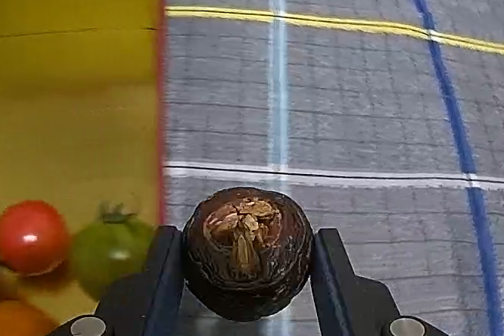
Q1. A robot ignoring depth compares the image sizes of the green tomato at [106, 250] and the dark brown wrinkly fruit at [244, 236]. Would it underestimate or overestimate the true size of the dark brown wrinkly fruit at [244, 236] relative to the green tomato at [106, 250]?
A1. overestimate

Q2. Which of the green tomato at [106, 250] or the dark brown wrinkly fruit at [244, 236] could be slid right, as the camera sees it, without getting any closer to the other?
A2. the dark brown wrinkly fruit

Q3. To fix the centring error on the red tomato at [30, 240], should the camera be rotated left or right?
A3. left

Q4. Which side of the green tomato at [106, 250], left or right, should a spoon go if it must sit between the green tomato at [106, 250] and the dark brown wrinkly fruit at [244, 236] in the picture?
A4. right

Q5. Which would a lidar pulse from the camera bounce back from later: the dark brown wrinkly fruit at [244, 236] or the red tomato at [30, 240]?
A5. the red tomato

